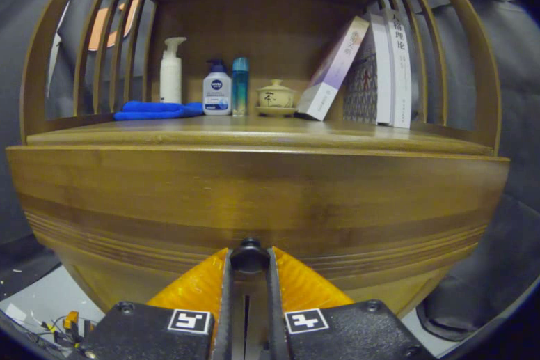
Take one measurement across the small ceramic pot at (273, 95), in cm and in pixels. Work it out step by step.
Actual size: about 6.6 cm
Edges: (258, 93), (293, 93)
Size in the image = 293 - 258 = 35 px
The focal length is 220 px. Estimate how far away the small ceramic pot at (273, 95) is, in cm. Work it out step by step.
Depth = focal length * actual size / size in the image = 220 * 6.6 / 35 = 41.5 cm
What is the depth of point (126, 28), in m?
0.335
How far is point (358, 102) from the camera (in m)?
0.380
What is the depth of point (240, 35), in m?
0.437
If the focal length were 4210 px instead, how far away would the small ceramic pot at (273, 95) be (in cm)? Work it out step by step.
Depth = focal length * actual size / size in the image = 4210 * 6.6 / 35 = 793.9 cm
